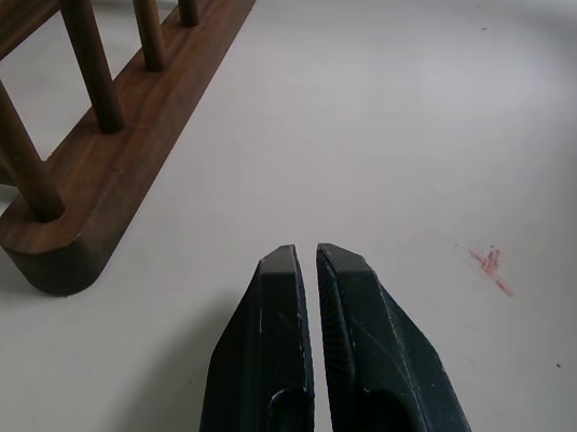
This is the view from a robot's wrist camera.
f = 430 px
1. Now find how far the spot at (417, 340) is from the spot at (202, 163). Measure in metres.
around 0.108 metres
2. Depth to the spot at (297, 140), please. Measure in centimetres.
around 16.7 centimetres
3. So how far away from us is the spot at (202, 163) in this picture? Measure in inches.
around 6.1 inches
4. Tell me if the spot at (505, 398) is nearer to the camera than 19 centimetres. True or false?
true
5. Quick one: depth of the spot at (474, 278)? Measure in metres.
around 0.131 metres
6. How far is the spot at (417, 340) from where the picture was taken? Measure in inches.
around 2.7 inches
